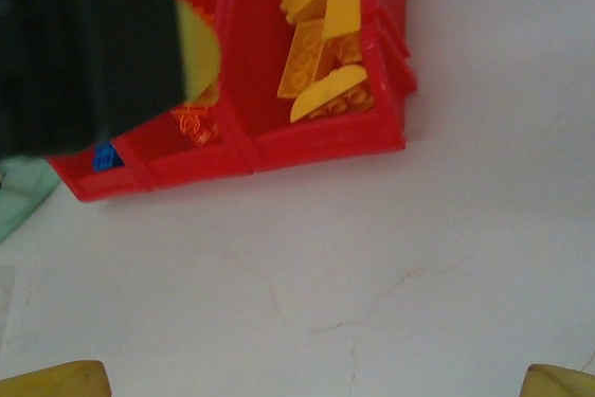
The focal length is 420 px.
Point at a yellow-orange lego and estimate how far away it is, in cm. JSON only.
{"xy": [309, 58], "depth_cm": 32.0}
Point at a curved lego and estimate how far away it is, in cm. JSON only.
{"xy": [340, 93], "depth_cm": 28.3}
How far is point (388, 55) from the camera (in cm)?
24.0
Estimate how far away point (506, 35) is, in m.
0.264
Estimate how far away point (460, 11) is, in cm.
28.6
